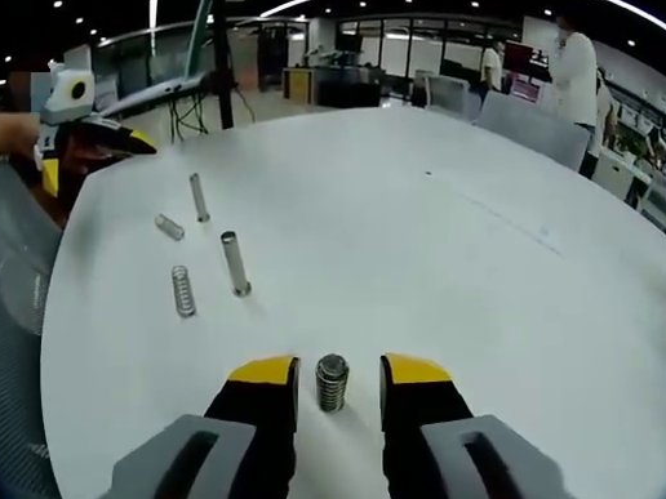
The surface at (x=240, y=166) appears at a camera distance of 444 mm.
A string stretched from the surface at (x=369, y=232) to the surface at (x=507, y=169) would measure 466 mm.
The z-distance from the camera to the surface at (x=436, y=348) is 188 mm.
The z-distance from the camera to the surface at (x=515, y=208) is 376 mm.
